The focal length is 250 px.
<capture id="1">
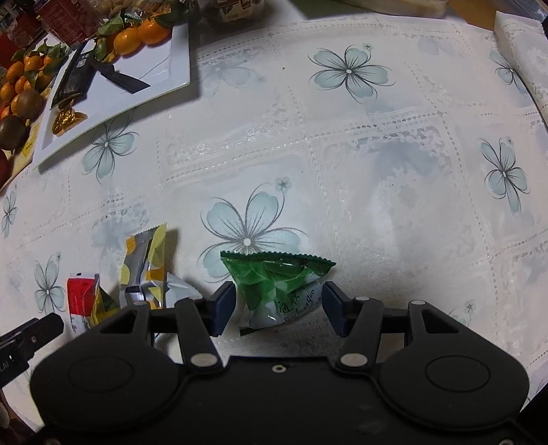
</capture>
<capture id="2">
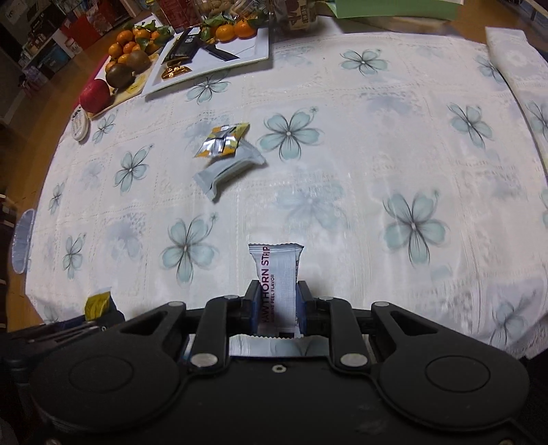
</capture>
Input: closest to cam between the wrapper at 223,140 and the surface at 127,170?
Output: wrapper at 223,140
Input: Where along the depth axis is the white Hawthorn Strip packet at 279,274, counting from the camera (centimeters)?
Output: 13.9
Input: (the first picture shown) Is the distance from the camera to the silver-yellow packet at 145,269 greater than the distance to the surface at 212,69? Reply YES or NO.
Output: NO
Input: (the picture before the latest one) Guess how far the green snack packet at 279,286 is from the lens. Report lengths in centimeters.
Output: 14.9
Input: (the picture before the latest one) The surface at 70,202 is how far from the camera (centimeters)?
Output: 20.6
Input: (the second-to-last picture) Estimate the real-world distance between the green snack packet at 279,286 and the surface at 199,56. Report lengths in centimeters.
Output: 24.3
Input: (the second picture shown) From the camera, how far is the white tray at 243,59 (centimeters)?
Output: 34.3
